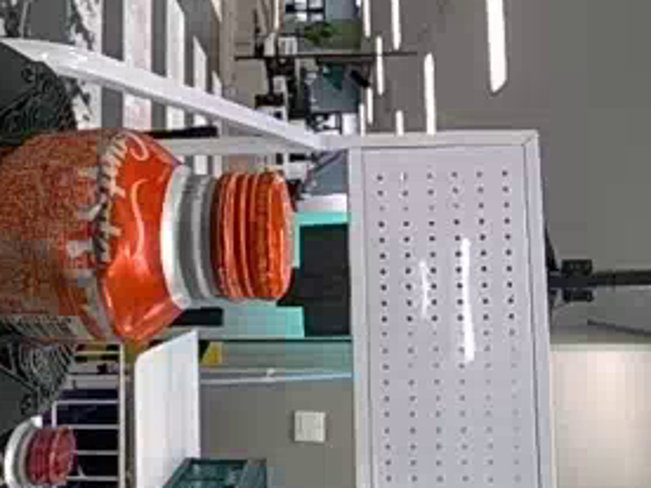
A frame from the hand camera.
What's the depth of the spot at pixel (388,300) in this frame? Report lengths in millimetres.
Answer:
about 529 mm
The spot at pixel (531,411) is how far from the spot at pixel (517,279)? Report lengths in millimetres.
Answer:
about 130 mm
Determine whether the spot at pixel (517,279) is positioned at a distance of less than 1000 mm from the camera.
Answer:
yes
